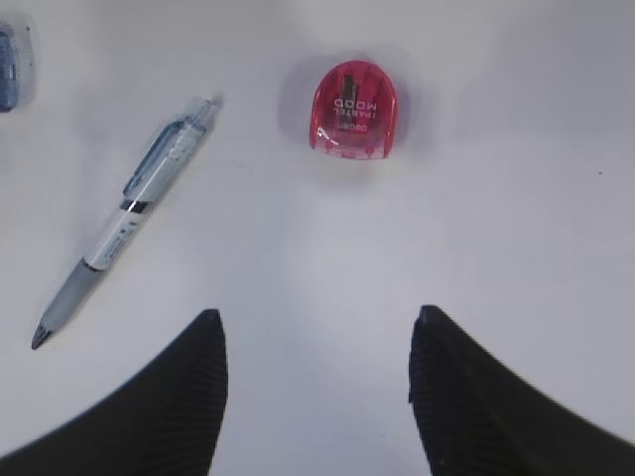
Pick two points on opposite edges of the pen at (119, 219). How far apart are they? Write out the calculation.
Actual size: about 14.5 cm
Edges: (32, 337), (209, 100)
Size in pixels = sqrt((209 - 32)^2 + (337 - 100)^2) = 296 px
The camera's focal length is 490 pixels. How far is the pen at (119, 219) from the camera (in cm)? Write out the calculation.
Depth = focal length * actual size / size in pixels = 490 * 14.5 / 296 = 24.0 cm
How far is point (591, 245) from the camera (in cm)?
22.5
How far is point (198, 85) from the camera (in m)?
0.225
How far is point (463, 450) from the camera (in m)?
0.084
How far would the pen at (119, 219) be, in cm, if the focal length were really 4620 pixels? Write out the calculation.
Depth = focal length * actual size / size in pixels = 4620 * 14.5 / 296 = 226.3 cm
